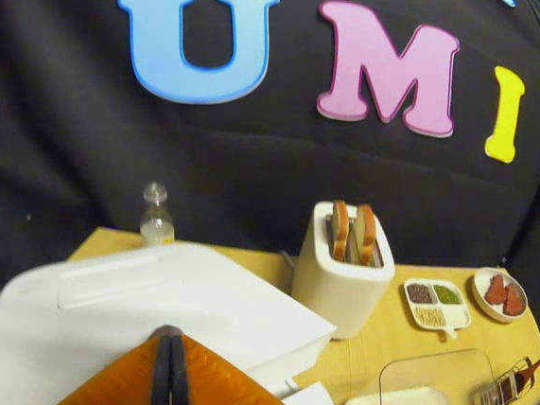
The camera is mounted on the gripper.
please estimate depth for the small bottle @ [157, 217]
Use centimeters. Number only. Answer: 49.6
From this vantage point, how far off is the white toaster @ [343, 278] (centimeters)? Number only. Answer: 38.1
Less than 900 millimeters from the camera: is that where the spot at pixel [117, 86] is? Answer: yes
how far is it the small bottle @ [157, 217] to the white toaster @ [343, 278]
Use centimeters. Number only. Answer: 32.8
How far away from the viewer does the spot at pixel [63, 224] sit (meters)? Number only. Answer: 0.633
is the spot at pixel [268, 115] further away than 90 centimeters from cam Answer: no
